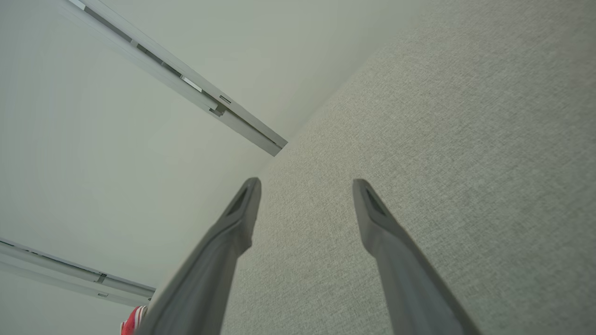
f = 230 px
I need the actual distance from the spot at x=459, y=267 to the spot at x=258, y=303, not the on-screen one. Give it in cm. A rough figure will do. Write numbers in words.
twenty centimetres
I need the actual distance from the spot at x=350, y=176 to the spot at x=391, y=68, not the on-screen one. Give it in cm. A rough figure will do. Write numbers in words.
seventeen centimetres
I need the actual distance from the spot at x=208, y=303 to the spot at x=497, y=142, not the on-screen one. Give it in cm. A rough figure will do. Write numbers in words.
twenty centimetres
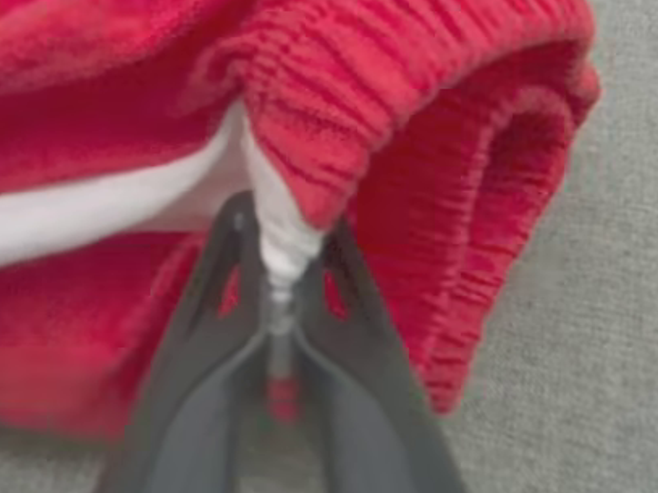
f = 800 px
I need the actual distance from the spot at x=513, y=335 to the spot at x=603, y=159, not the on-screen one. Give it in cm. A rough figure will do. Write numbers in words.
six centimetres
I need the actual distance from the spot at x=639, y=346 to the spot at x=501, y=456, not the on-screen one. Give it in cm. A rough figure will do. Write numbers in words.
four centimetres
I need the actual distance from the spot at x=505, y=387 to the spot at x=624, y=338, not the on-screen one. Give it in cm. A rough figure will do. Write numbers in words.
three centimetres
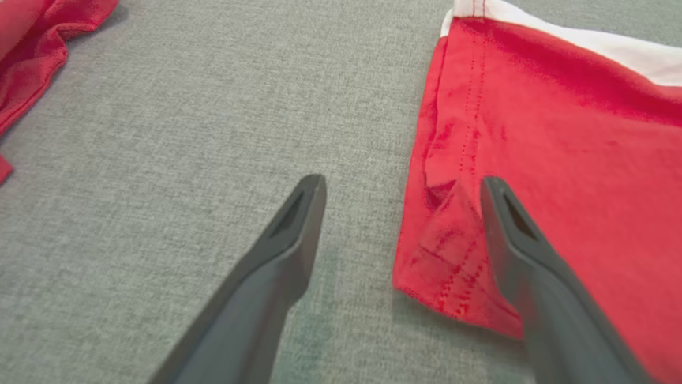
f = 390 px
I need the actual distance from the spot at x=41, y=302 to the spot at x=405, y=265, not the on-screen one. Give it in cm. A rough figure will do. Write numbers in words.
eleven centimetres
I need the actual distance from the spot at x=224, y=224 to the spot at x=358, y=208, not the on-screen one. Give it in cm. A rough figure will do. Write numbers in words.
four centimetres
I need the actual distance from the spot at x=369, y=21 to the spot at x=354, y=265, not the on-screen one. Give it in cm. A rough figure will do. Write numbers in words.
fourteen centimetres
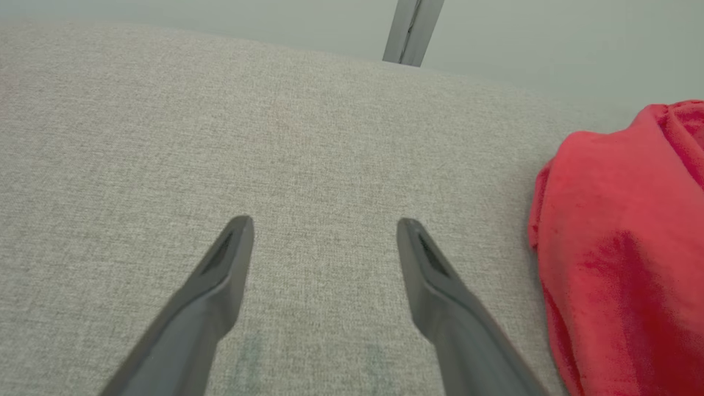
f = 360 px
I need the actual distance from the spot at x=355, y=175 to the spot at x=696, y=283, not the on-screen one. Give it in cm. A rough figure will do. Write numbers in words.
fifteen centimetres
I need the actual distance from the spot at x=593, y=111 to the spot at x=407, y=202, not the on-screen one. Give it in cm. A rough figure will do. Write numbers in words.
twenty-nine centimetres
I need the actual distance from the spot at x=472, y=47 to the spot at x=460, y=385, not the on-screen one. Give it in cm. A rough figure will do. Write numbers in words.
seventy centimetres
